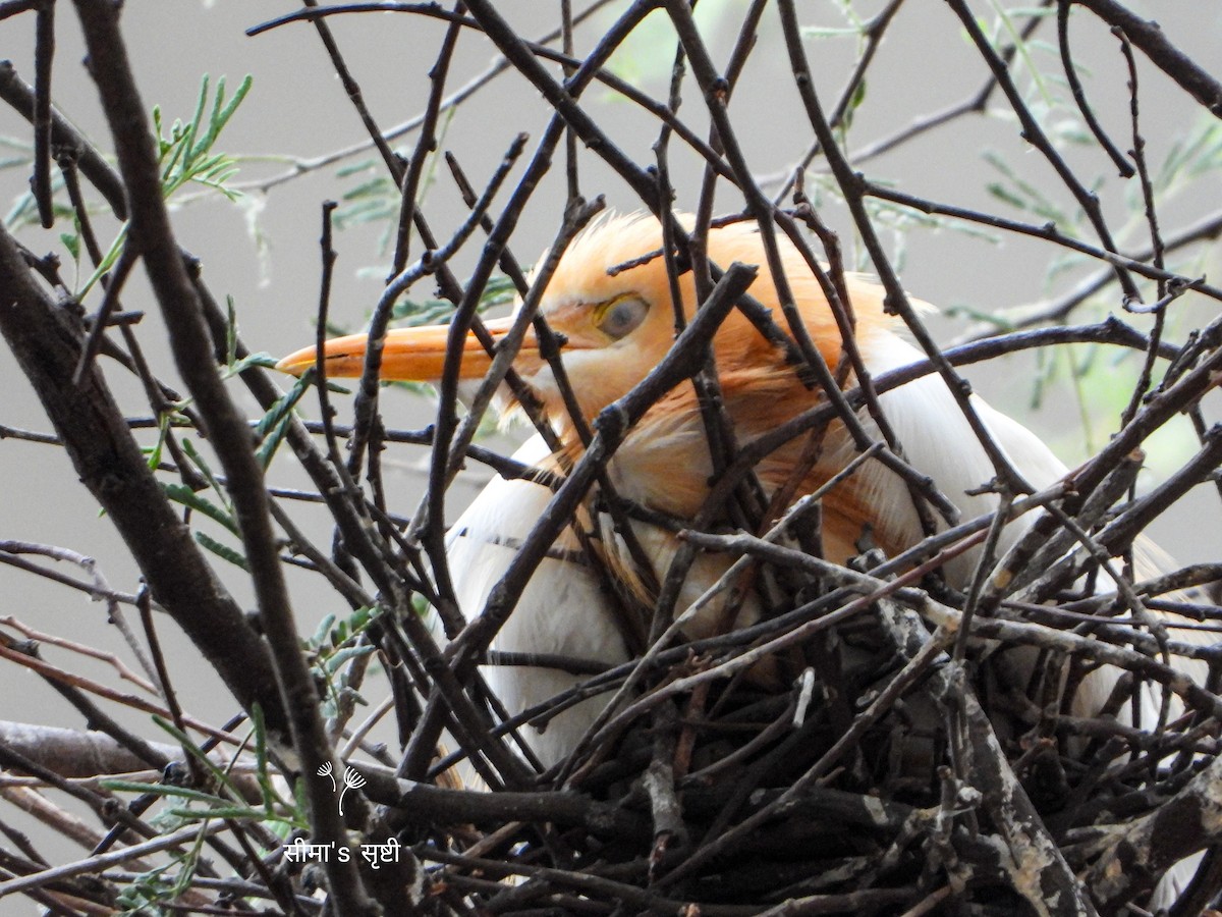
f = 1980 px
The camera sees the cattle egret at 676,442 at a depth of 418 millimetres.
